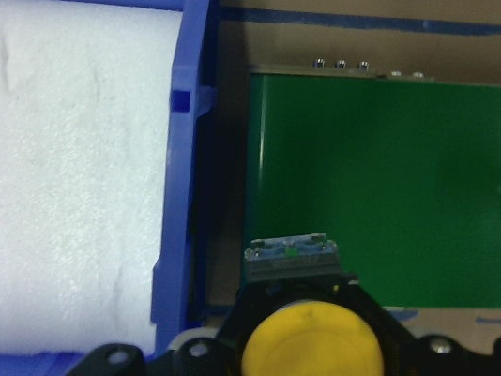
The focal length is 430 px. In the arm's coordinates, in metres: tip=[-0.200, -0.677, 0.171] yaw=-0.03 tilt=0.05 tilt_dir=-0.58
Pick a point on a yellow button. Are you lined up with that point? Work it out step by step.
Yellow button: at (311, 338)
Going straight down, the gripper lands at: (279, 218)
Gap right in the image ≈ -0.001 m
Gap up in the image ≈ 0.013 m (as if seen from straight overhead; perspective puts the point's pixel below the landing spot)
Image right, in the arm's axes = (cos(yaw), sin(yaw)) = (cos(-0.03), sin(-0.03)) = (1.000, -0.030)
Image up, in the arm's axes = (-sin(yaw), cos(yaw)) = (0.030, 1.000)
Move = gap right × image right + gap up × image up = -0.001 × (1.000, -0.030) + 0.013 × (0.030, 1.000) = (-0.001, 0.013) m
Goal = tip + move = (-0.200, -0.677) + (-0.001, 0.013) = (-0.201, -0.664) m
Distance to move = √((-0.001)² + 0.013²) = 0.013 m
Lined up (within 0.02 m)? 0.013 < 0.02, so yes
